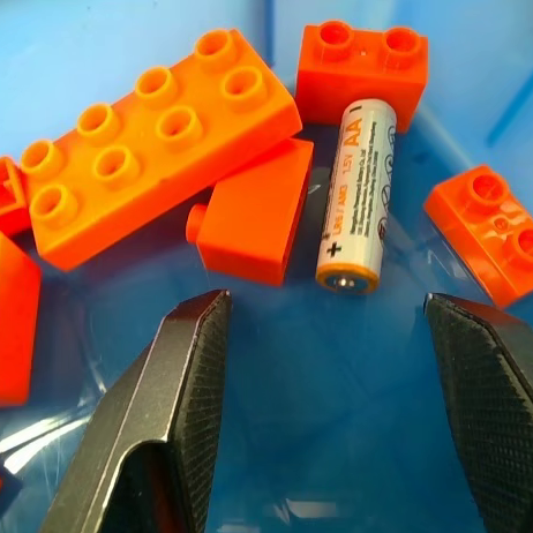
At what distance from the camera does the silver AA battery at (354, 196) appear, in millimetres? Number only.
104
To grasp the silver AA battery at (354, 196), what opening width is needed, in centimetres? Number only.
1.4
